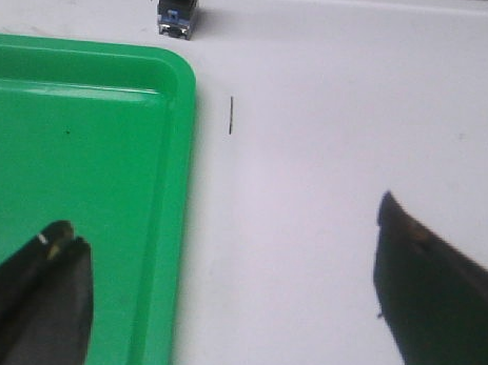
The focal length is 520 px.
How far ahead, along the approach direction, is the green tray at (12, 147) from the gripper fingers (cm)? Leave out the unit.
25.2
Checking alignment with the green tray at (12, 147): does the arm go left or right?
left
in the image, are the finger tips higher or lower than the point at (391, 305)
higher
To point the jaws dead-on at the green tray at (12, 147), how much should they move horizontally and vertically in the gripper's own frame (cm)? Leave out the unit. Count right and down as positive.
(-15.8, 8.8)
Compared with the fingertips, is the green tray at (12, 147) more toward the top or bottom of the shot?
top
